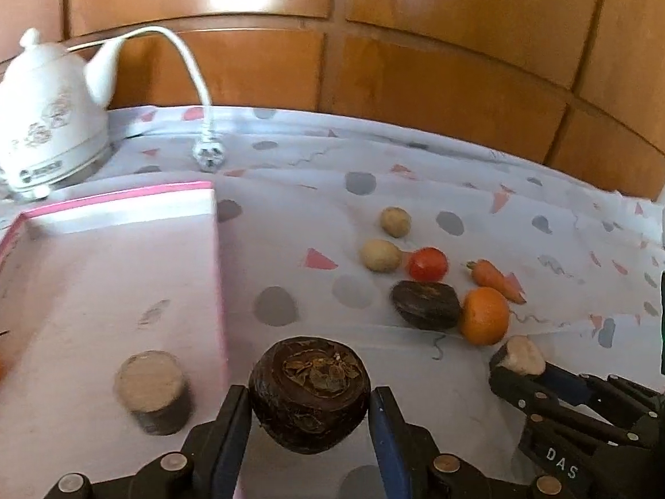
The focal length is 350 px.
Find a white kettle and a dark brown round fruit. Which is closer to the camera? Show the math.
White kettle: at (42, 125), depth ≈ 25.3 cm
Dark brown round fruit: at (310, 394), depth ≈ 11.1 cm
Compare the depths: 11.1 < 25.3
Answer: dark brown round fruit
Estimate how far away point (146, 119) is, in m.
0.385
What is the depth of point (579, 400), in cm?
17.0
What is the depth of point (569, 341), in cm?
23.5
